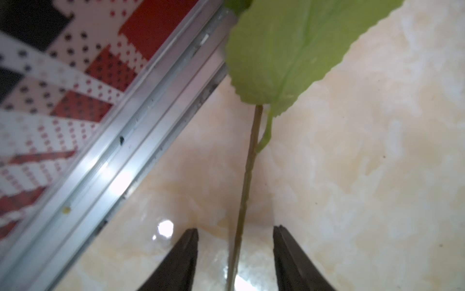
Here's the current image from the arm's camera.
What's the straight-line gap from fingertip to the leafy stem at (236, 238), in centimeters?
About 0.9 centimeters from the leafy stem at (236, 238).
